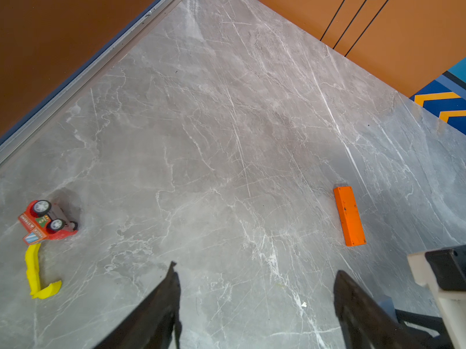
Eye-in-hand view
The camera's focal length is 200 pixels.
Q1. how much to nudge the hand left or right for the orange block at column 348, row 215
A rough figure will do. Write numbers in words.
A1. Right by six inches

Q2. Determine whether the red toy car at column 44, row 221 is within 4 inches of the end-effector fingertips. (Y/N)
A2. N

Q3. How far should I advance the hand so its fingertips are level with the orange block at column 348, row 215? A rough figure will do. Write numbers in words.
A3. Eight inches

